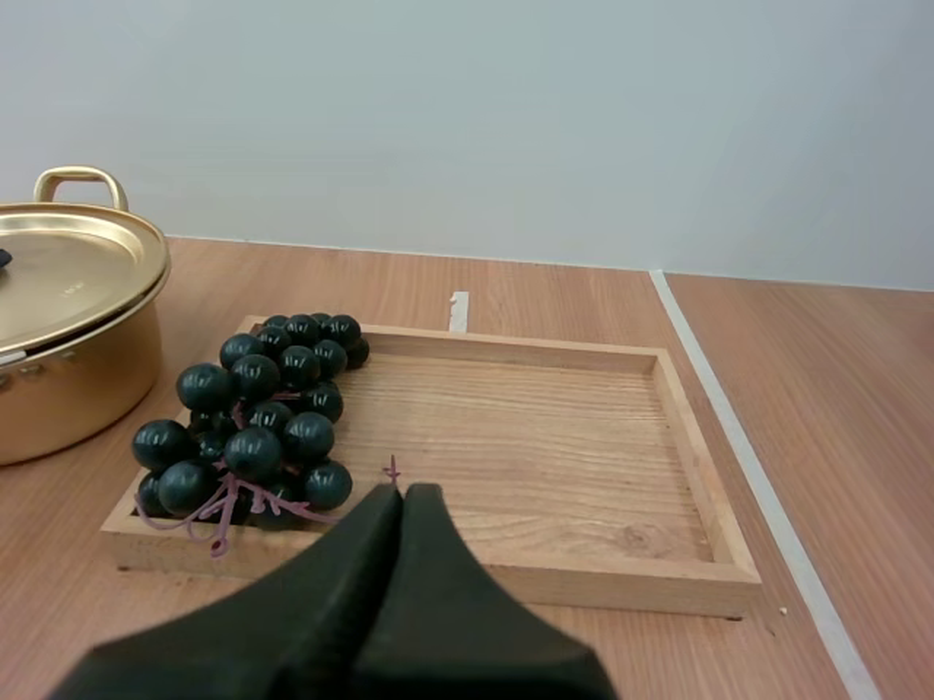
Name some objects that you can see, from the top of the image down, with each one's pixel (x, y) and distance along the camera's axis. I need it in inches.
- gold metal pot: [80, 336], 9.7 in
- dark grape bunch: [256, 445], 8.5 in
- wooden tray: [578, 474], 11.0 in

